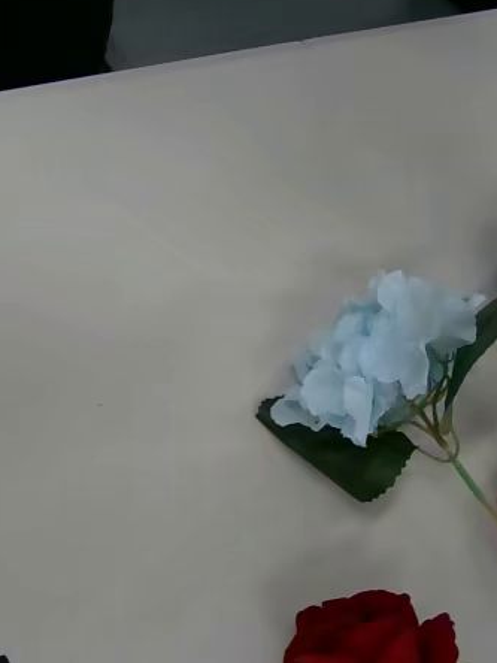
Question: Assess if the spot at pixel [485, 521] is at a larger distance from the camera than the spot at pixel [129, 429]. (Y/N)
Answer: Y

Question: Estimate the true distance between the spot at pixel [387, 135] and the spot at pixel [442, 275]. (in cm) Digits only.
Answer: 13.4

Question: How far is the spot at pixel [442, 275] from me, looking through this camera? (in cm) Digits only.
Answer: 45.9

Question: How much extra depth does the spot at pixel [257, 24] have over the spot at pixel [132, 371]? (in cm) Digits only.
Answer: 129.7

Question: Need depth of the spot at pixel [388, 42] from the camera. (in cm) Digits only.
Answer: 55.8

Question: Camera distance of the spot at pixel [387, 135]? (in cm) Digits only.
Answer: 50.4

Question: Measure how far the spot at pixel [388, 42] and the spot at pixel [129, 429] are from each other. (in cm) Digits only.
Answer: 44.1

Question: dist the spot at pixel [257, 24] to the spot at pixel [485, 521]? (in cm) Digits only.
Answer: 158.5

